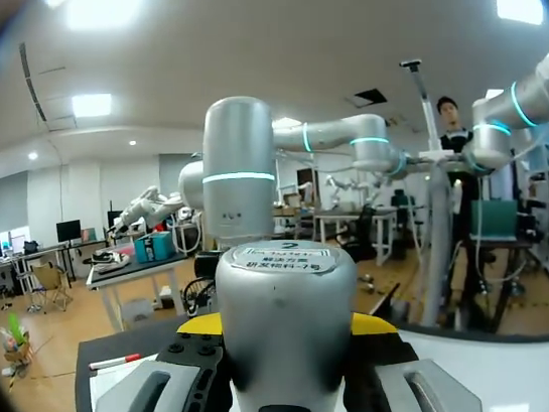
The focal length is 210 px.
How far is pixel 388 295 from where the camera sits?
1.003 meters

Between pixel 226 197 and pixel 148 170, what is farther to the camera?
pixel 148 170

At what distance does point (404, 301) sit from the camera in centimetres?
110.9

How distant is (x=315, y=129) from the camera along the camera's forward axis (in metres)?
0.645

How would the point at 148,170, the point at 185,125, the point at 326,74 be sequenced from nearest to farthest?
1. the point at 326,74
2. the point at 185,125
3. the point at 148,170

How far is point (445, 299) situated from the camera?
1330 millimetres

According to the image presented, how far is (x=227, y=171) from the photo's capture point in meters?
0.250

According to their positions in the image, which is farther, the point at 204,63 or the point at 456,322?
the point at 204,63

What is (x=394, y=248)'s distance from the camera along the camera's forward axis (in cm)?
322.0

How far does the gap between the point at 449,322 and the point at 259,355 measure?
144.7 centimetres

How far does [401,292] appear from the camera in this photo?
181.5 cm

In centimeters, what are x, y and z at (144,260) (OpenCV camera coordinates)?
(-86.5, 33.6, 118.8)

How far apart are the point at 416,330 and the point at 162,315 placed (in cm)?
221.7

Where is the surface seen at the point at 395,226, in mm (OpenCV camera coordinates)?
(2367, 365, 3707)

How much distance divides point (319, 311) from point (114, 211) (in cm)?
493.2

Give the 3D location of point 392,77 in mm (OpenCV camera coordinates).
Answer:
(1530, -1797, 2177)

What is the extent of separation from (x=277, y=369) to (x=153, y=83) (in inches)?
116.78

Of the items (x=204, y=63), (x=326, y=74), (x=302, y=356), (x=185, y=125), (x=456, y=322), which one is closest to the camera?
(x=302, y=356)

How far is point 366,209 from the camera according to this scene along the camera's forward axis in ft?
7.406

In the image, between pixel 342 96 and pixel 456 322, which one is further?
pixel 342 96

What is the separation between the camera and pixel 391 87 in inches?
96.36

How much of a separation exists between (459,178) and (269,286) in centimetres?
115.3

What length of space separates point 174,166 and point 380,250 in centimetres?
459.6
